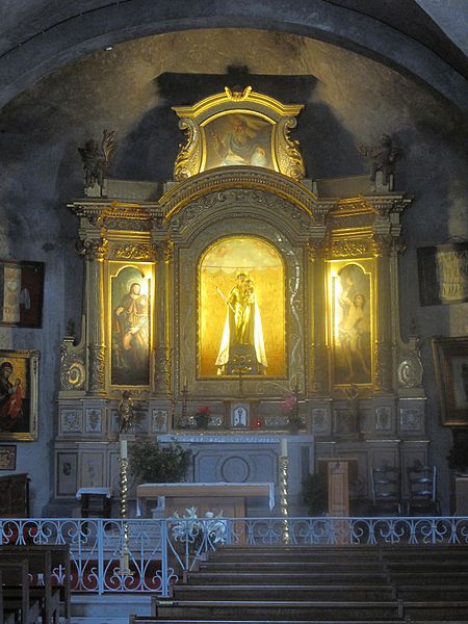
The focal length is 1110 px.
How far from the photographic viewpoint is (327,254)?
1864 centimetres

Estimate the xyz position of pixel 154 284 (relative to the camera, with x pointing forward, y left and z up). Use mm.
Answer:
(18641, 1331, 461)

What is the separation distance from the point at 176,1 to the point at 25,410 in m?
6.86

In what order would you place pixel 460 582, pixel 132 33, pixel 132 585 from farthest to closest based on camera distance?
pixel 132 33 → pixel 132 585 → pixel 460 582

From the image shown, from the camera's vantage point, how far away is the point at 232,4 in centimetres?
1559

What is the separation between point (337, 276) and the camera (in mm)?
18625

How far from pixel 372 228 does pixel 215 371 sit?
3.50m

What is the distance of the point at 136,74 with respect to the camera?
60.7 ft

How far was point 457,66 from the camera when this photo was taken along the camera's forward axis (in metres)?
14.9

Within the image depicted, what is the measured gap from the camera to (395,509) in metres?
17.1

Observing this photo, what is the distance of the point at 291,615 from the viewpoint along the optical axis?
683cm

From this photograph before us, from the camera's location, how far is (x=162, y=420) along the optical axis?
59.4ft

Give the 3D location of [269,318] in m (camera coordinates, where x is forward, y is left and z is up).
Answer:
(18.72, -0.60, -0.11)

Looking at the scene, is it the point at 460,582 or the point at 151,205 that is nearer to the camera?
the point at 460,582

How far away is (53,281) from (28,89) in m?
3.19

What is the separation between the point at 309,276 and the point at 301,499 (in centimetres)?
373

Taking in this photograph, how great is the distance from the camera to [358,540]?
1366 cm

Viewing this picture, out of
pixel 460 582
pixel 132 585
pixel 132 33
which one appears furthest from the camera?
pixel 132 33

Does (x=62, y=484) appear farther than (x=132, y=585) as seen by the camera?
Yes

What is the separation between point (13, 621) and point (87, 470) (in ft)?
32.0

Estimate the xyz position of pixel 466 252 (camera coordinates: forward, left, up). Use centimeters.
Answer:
(1772, -370, 95)

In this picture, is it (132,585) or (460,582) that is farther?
(132,585)

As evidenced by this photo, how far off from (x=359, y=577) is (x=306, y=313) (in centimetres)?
1062
